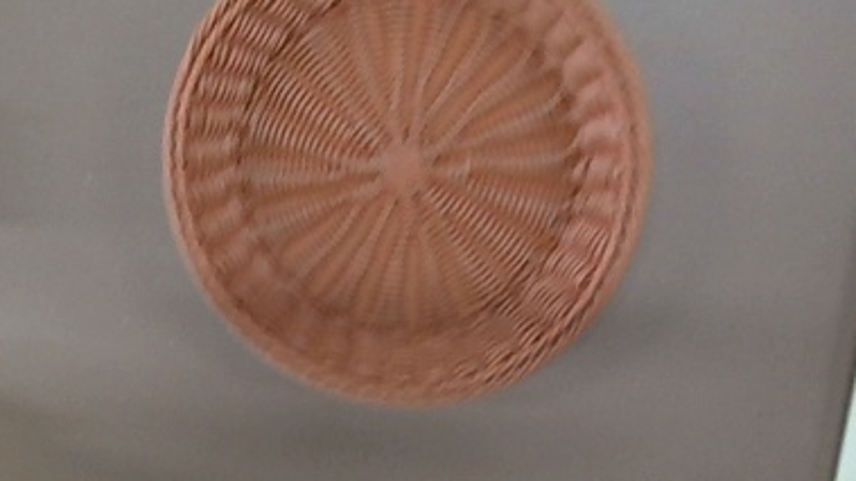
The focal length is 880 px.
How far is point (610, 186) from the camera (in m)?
0.533
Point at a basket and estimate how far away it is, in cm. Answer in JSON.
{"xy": [407, 136], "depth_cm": 56.5}
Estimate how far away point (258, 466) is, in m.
0.642
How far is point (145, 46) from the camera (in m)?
0.577
